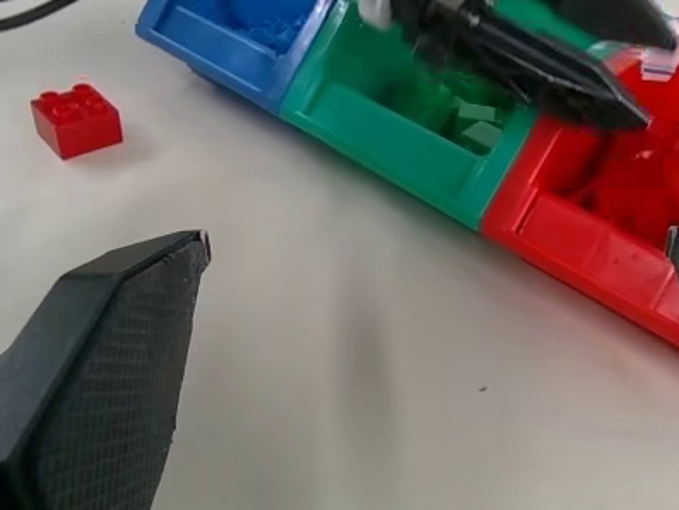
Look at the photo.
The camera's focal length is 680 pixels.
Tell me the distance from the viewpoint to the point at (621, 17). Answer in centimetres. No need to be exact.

27 cm

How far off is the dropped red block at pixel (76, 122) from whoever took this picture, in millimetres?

334 mm

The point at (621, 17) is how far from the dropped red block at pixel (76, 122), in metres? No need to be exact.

0.26 m

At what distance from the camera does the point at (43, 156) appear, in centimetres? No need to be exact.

34 cm

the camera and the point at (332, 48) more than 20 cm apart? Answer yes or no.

yes

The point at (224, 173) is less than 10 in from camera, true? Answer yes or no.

no

